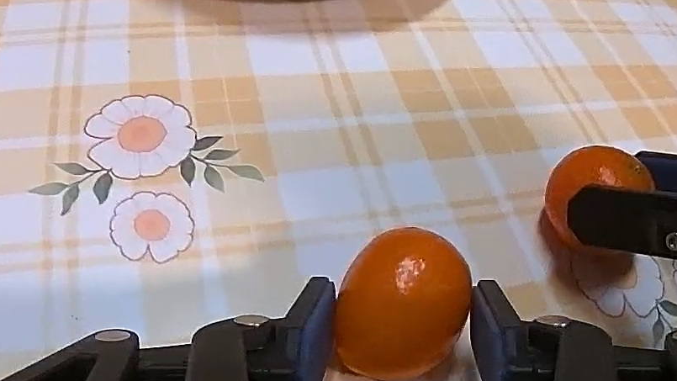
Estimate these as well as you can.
The mandarin located at (404, 294) is approximately 3 cm in width.
From the viewpoint of this photo, the mandarin located at (404, 294) is 15 cm away.
